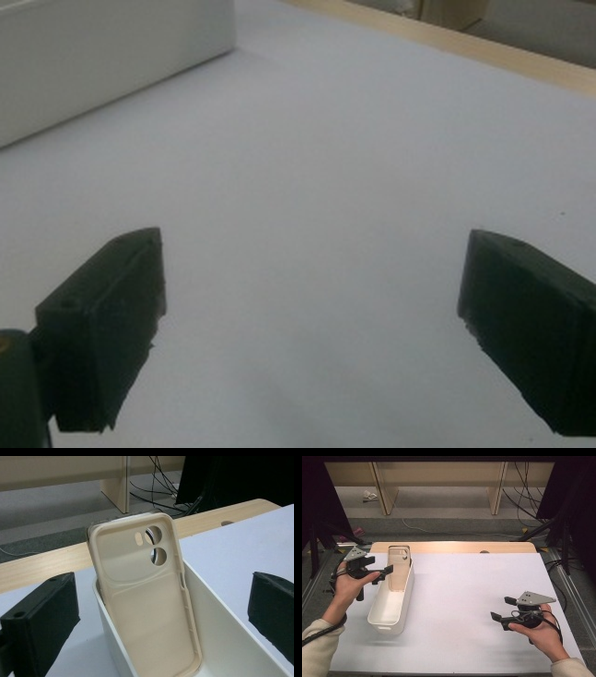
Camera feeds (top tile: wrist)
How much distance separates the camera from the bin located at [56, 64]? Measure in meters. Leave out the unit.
0.301
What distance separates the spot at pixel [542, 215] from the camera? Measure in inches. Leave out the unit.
9.5
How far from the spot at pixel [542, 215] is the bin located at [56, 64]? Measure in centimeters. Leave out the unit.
35.4
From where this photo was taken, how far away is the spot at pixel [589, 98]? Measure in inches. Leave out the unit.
12.8
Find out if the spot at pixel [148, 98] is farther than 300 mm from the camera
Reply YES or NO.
YES
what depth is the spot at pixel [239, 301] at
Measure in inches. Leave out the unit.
8.3
